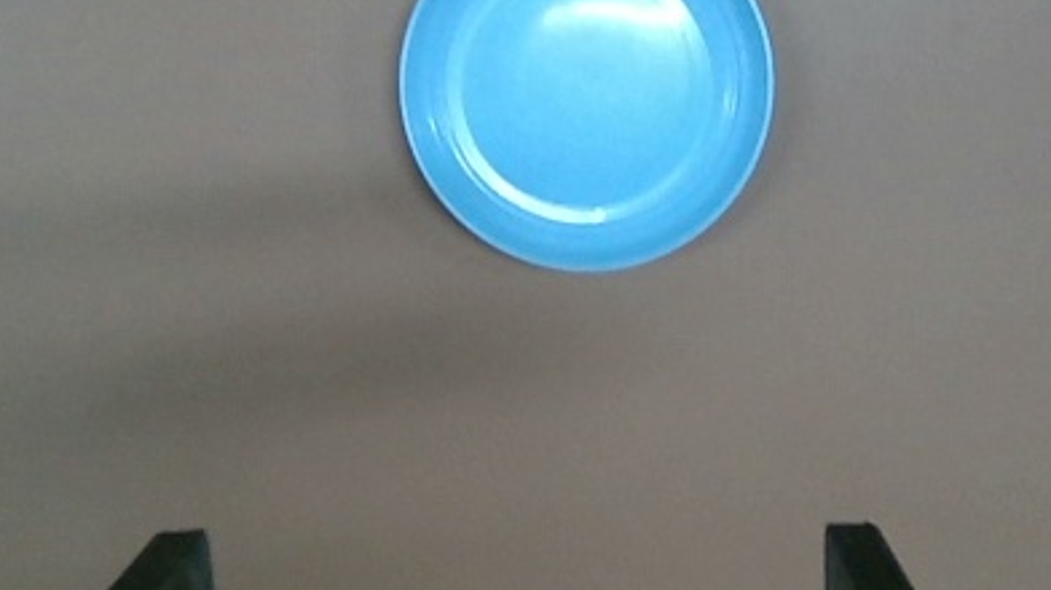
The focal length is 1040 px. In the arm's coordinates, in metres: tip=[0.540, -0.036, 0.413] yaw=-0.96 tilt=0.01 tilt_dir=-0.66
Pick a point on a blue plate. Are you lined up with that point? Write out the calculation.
Blue plate: at (588, 63)
Spot straight below the gripper: (553, 188)
Error right in the picture ≈ 0.020 m
Error up in the picture ≈ 0.068 m
Picture right, in the arm's axes = (cos(yaw), sin(yaw)) = (cos(-0.96), sin(-0.96)) = (0.574, -0.819)
Picture up, in the arm's axes = (-sin(yaw), cos(yaw)) = (0.819, 0.574)
Move = error right × picture right + error up × picture up = 0.020 × (0.574, -0.819) + 0.068 × (0.819, 0.574) = (0.067, 0.023) m
Goal = tip + move = (0.540, -0.036) + (0.067, 0.023) = (0.607, -0.013) m
Length of the move = √(0.067² + 0.023²) = 0.071 m
Lined up (within 0.02 m)? 0.071 ≥ 0.02, so no
